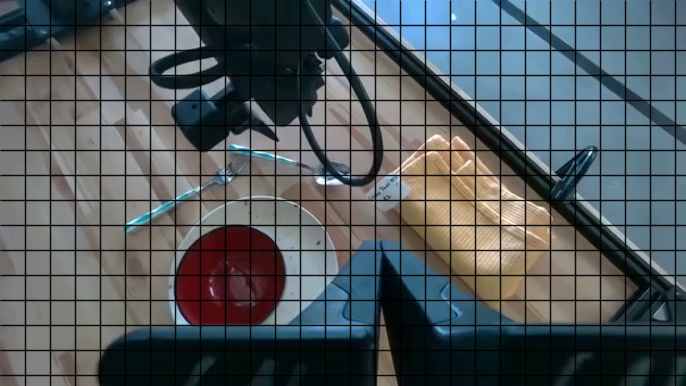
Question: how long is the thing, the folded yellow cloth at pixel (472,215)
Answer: 192 mm.

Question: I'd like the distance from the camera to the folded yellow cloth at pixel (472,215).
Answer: 433 mm.

